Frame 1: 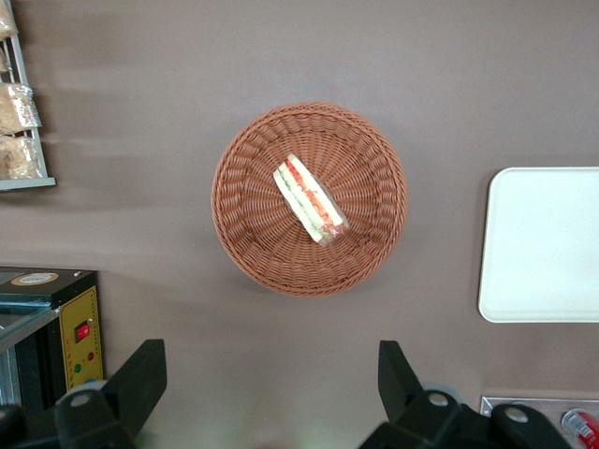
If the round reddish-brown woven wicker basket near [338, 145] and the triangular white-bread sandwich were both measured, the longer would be the round reddish-brown woven wicker basket.
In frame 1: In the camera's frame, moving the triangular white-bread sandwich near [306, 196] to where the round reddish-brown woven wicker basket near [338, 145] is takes 2.0 in to the right, 3.3 in up and 2.3 in forward.
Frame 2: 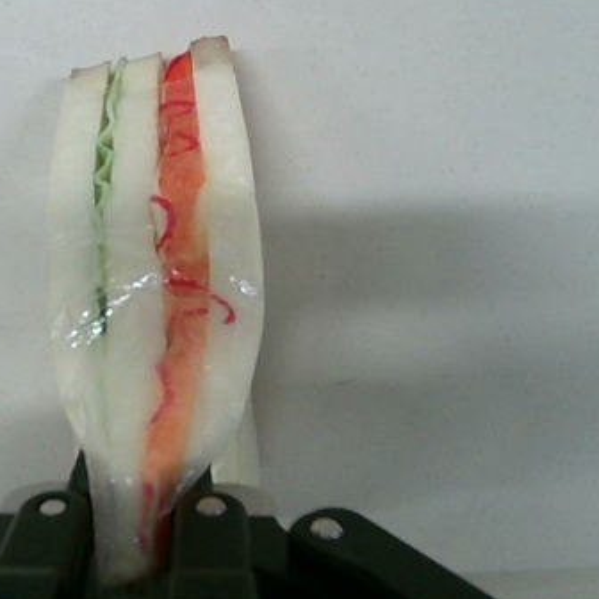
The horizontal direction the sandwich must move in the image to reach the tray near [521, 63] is right.
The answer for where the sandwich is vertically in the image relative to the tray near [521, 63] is down.
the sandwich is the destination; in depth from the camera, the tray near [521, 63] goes closer
